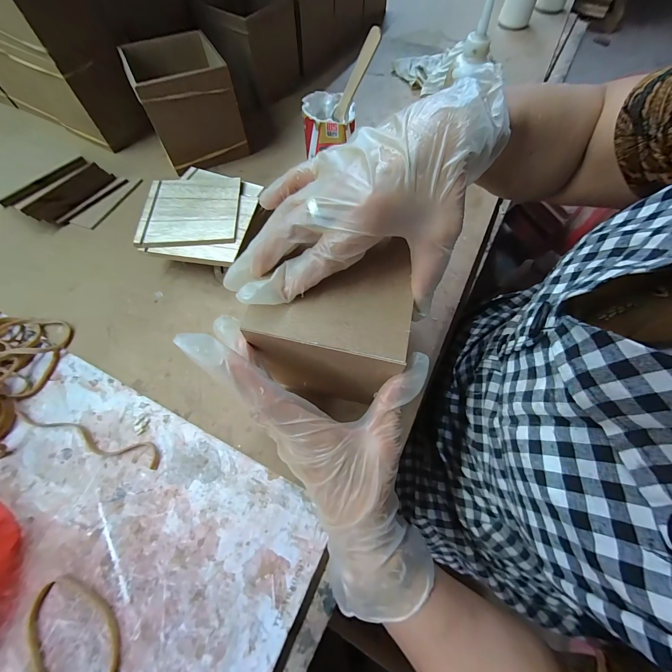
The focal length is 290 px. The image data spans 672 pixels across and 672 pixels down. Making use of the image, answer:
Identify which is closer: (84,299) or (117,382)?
(117,382)

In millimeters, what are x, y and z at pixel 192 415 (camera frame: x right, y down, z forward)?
(-134, 74, 271)

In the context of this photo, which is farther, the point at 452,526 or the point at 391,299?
the point at 452,526

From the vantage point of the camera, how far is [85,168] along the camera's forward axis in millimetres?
375

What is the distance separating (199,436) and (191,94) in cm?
39.6

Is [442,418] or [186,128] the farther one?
[186,128]

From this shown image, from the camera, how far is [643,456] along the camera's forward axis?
0.130 m

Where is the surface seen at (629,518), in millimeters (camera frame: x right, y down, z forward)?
(132, 82, 131)

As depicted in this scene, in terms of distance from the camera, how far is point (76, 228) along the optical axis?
37.3cm

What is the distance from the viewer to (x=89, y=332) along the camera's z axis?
0.306 m

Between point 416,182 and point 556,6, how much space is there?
0.922 m

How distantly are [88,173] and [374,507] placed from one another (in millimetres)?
509

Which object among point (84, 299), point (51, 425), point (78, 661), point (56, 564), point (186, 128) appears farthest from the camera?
point (186, 128)

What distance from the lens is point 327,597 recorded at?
228mm

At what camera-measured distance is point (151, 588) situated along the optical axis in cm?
21.6

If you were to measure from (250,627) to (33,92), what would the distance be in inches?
27.52

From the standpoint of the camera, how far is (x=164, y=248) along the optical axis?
318 millimetres

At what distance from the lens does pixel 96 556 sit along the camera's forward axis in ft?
0.733

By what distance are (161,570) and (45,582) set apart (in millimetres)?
86

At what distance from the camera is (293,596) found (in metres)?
0.217

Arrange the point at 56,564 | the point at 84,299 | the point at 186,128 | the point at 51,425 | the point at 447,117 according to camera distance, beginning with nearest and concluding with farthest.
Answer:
the point at 447,117
the point at 56,564
the point at 51,425
the point at 84,299
the point at 186,128

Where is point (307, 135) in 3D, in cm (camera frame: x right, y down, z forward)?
(-3.6, -25.5, 37.2)

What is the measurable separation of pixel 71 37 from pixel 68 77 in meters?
0.041
